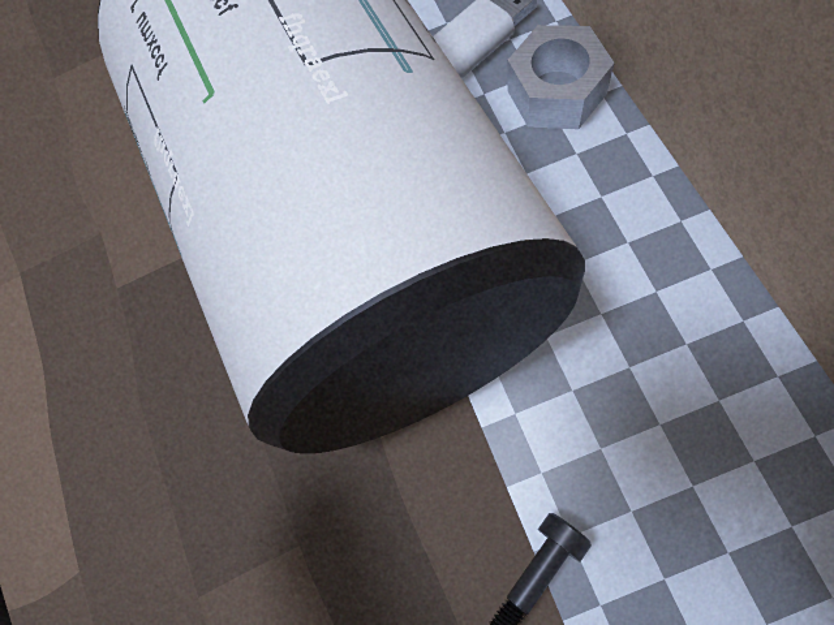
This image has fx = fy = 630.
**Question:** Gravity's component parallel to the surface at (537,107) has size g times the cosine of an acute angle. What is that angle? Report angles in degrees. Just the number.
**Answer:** 0

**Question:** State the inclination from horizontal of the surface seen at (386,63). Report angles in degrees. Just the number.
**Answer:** 31

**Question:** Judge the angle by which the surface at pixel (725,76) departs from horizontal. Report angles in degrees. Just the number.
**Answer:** 90

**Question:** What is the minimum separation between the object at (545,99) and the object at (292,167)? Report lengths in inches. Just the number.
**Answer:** 1.1

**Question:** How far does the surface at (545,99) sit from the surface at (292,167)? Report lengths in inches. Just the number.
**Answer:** 3.8

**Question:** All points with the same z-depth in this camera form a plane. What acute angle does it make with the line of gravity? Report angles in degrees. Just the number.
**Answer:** 69

